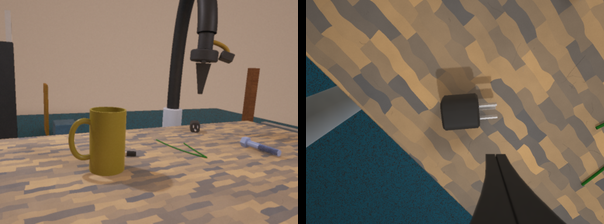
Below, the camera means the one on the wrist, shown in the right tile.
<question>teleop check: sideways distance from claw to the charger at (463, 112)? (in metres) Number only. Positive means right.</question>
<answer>-0.019</answer>
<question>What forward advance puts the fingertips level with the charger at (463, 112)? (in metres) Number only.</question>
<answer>0.091</answer>
